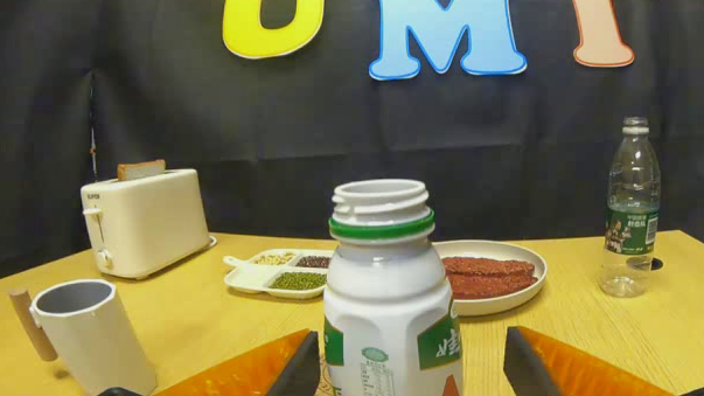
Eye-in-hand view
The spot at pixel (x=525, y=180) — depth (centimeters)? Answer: The depth is 75.3 centimeters.
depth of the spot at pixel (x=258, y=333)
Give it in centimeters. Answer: The depth is 36.5 centimeters.
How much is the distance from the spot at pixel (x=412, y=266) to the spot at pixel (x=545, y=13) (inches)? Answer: Straight line: 33.1 inches.
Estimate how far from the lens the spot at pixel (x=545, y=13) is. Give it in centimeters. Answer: Roughly 67.7 centimeters.
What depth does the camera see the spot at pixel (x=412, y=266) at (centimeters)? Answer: Estimated at 12.9 centimeters.
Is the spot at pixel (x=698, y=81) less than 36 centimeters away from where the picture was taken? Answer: no
